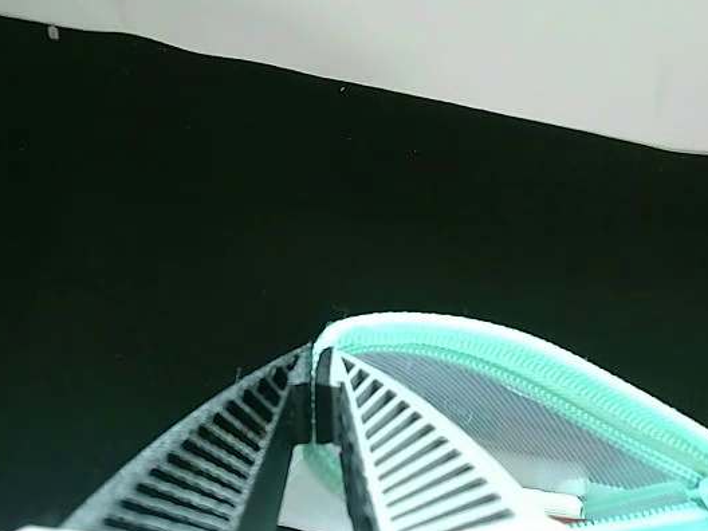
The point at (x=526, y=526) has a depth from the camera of 80 millimeters.
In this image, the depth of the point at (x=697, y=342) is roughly 308 millimeters.
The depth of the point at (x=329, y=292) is 281 millimeters.
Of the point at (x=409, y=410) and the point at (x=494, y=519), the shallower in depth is the point at (x=494, y=519).
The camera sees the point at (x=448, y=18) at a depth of 296 millimeters.
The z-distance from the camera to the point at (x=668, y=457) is 160 millimeters.
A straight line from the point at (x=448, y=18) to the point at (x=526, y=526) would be 266 millimeters long.
